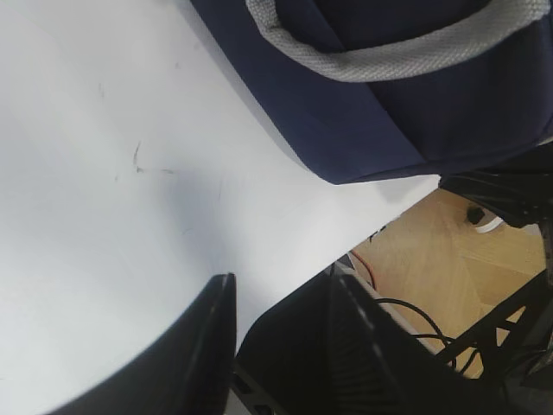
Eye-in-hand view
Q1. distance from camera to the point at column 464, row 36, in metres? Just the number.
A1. 0.157

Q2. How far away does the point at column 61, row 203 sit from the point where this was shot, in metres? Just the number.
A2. 0.294

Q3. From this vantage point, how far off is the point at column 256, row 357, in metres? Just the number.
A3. 0.765

